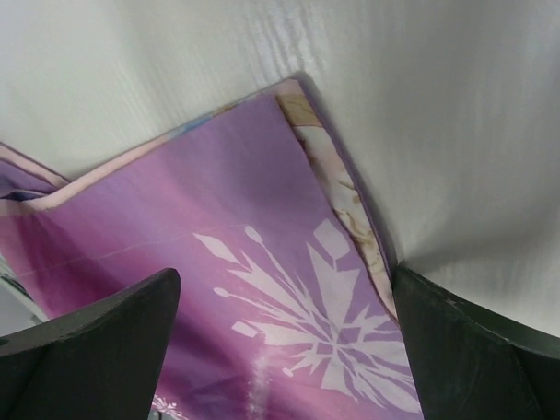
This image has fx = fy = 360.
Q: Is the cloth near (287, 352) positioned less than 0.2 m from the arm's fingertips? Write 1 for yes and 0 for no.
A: 1
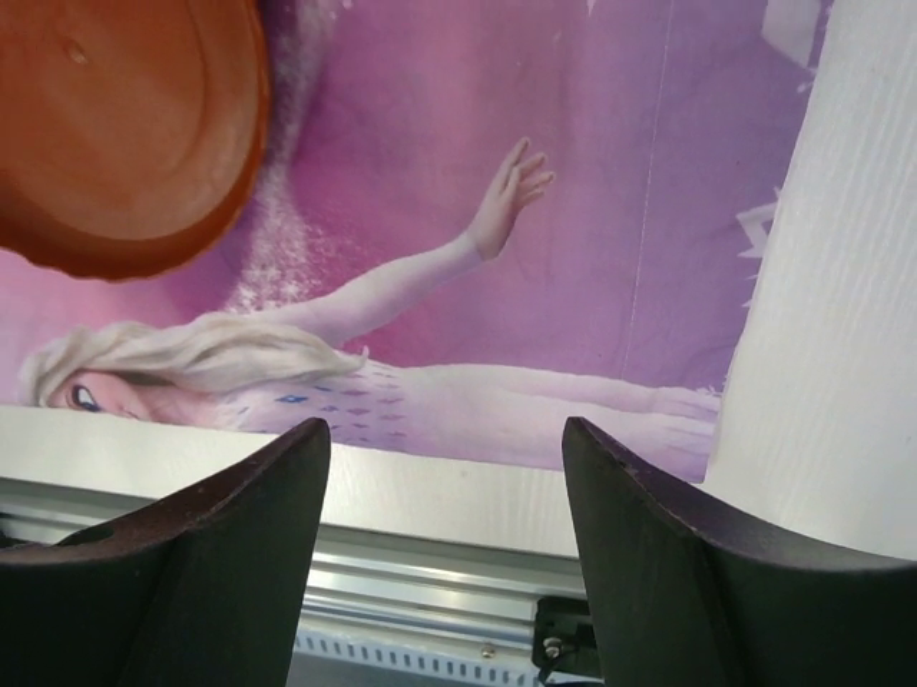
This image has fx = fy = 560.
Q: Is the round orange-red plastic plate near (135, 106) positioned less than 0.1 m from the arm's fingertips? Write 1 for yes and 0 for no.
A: 0
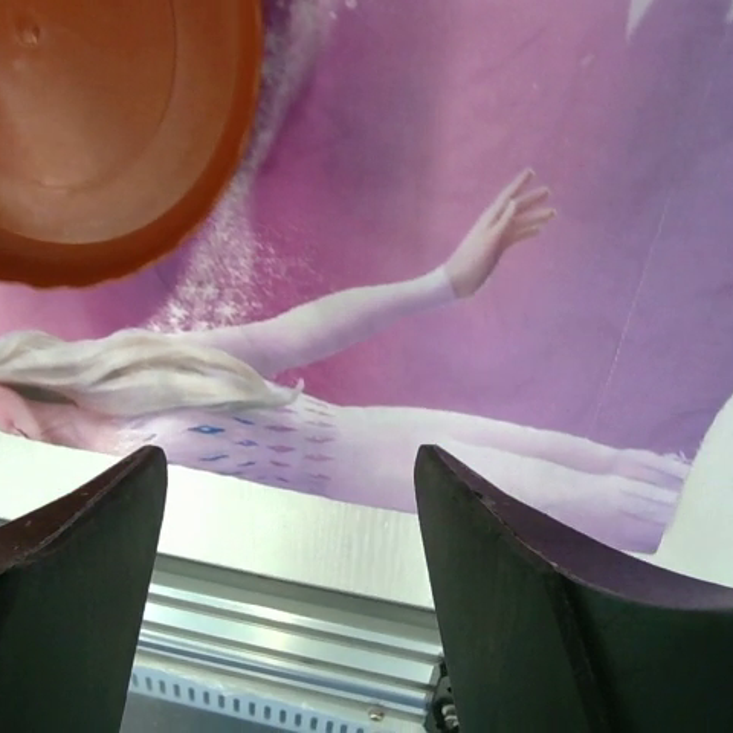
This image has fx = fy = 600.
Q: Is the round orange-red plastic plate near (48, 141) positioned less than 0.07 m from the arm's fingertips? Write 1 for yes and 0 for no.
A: 0
